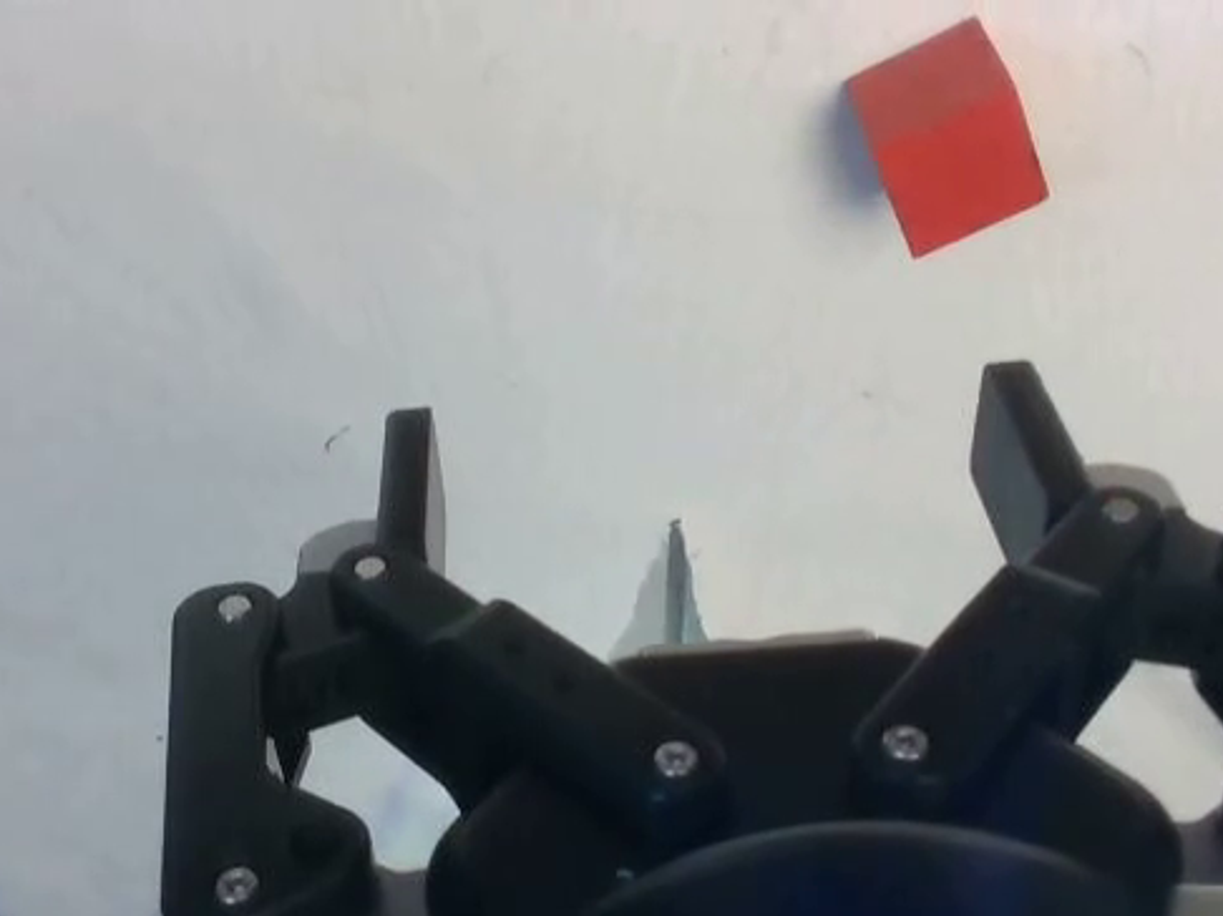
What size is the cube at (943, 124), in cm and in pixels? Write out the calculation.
Actual size ≈ 6.8 cm
Edges: (910, 49), (988, 226)
Apparent size = √((988 - 910)² + (226 - 49)²) = 193 px
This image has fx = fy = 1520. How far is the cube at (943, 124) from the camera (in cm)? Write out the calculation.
Distance = focal length × actual size / apparent size = 1520 × 6.8 / 193 = 53.6 cm
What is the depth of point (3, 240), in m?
0.581
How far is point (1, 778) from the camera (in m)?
0.795
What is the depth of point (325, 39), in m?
0.530
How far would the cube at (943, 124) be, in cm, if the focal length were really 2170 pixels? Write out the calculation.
Distance = focal length × actual size / apparent size = 2170 × 6.8 / 193 = 76.5 cm
